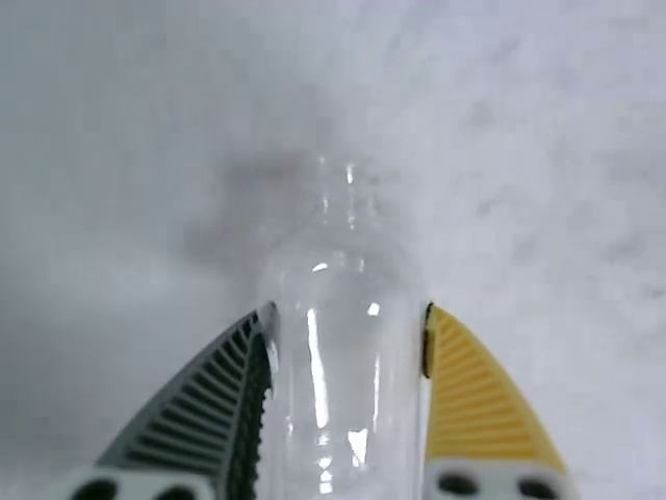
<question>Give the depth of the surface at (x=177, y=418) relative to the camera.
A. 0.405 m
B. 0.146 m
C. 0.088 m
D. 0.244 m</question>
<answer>C.</answer>
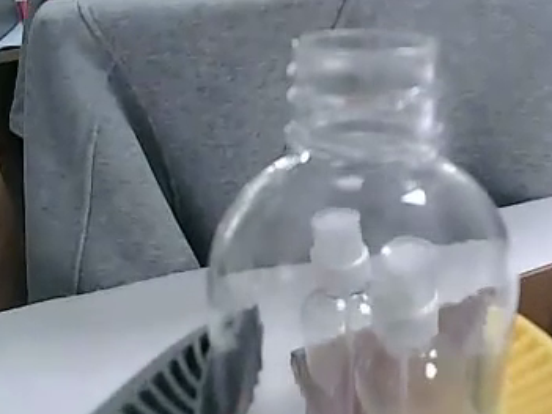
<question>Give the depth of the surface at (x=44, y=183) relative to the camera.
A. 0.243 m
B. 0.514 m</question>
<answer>B.</answer>
